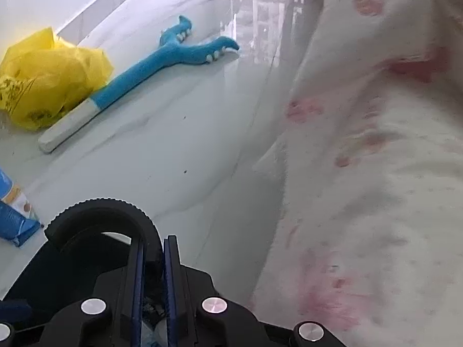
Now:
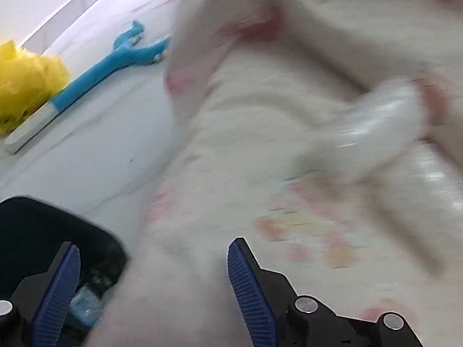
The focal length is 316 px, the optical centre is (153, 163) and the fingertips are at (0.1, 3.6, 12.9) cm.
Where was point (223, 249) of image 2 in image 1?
out of view
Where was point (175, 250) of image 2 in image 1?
out of view
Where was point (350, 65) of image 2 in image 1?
out of view
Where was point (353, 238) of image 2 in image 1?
out of view
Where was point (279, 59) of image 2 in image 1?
[445, 111]
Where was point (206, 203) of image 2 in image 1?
[427, 310]
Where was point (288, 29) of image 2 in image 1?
[451, 74]
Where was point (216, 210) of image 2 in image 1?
[436, 316]
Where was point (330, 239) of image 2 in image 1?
out of view
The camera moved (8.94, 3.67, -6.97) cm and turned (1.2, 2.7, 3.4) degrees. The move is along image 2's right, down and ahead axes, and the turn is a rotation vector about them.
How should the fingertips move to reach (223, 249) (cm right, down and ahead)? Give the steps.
Match in image 1: out of view, so can't triangulate
Depth ≈ 13.8 cm
Right of the camera ≈ 3.2 cm
Down from the camera ≈ 3.9 cm
Offset = (right, down, depth) − fingertips = (3.2, 3.9, 13.8) − (0.1, 3.6, 12.9) = (3.1, 0.3, 0.9) cm
Between the fingers? maybe
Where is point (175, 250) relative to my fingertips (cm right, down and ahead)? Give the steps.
Match in image 1: out of view, so can't triangulate
Depth ≈ 14.7 cm
Right of the camera ≈ 1.1 cm
Down from the camera ≈ 4.2 cm
Offset = (right, down, depth) − fingertips = (1.1, 4.2, 14.7) − (0.1, 3.6, 12.9) = (1.0, 0.6, 1.8) cm
Between the fingers? no
